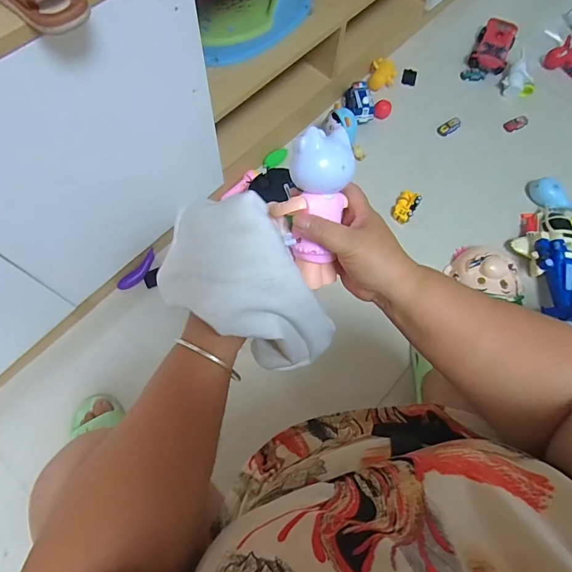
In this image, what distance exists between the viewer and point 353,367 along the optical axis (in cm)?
90.5

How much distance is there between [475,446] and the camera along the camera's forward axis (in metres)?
0.297

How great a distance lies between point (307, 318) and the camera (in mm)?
344

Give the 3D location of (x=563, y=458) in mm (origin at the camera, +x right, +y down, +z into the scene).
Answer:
(215, 134, 304)

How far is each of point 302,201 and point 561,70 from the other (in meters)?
1.360

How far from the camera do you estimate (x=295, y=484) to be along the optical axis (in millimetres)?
367

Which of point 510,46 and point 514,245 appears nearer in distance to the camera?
point 514,245

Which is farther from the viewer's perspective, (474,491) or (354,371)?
(354,371)

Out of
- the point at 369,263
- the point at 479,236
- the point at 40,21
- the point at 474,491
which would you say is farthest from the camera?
the point at 479,236

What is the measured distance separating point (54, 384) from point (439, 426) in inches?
29.35

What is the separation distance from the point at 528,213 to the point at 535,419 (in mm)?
847

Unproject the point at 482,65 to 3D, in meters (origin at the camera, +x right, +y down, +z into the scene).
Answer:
(0.587, -0.659, 1.164)

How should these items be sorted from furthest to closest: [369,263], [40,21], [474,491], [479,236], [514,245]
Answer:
[479,236]
[514,245]
[40,21]
[369,263]
[474,491]

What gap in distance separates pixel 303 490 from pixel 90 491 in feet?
0.525

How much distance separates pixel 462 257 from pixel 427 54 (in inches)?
25.80

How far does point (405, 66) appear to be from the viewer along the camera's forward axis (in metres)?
1.174

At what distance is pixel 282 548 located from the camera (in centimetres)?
24.5

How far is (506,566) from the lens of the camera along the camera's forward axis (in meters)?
0.202

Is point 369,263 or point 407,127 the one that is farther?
point 407,127

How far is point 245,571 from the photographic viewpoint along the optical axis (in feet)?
0.786

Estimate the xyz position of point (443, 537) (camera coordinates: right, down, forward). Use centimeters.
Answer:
(9.3, 15.0, 23.3)

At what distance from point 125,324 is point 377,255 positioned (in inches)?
27.39

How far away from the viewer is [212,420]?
1.048ft
